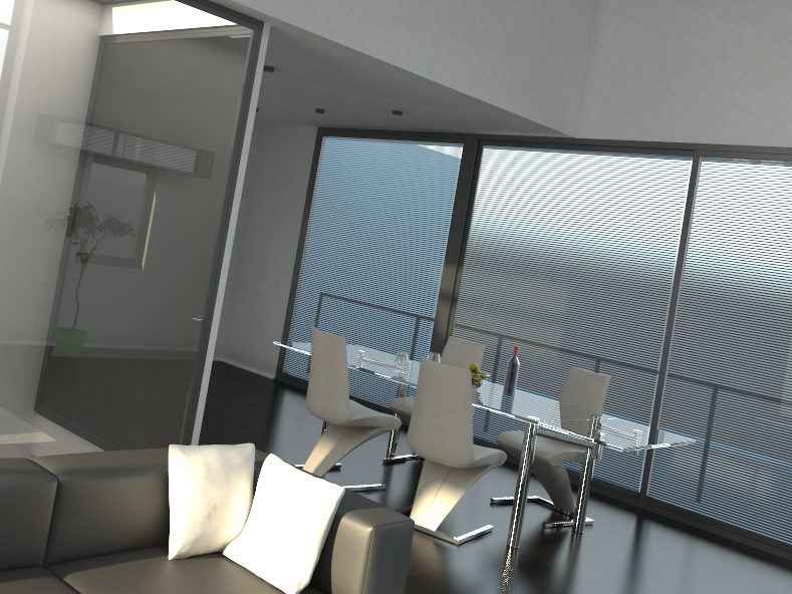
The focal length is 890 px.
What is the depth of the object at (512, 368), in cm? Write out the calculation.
Endpoints: (516, 345), (507, 396)
True size ≈ 33.8 cm
Size in pixels = √((516 - 507)² + (396 - 345)²) = 52 px
Distance from the camera = focal length · true size / size in pixels = 890 · 33.8 / 52 = 578.5 cm
